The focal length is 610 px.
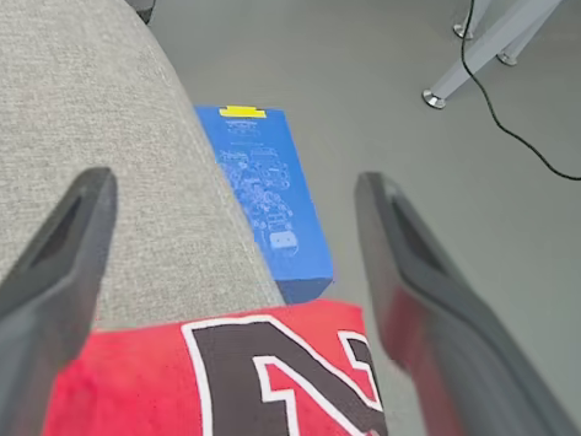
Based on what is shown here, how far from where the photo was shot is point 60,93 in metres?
0.277

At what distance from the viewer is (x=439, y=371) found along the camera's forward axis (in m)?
0.078

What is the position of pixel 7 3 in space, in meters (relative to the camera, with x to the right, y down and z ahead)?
(-0.151, -0.114, 0.296)

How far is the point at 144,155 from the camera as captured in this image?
28.1 centimetres

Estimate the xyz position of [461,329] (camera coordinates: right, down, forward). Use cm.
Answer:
(2.1, 1.3, 8.0)

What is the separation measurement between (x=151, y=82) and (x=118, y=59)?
2.3 cm

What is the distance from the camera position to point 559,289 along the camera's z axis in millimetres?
835

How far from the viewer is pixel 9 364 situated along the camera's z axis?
0.070 m

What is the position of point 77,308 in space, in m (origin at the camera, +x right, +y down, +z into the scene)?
(-0.030, 0.013, 0.085)

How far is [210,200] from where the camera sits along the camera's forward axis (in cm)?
28.3

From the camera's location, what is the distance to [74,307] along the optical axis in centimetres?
8.4

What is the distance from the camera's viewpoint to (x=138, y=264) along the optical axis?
0.245m

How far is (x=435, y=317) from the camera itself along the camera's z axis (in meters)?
0.082
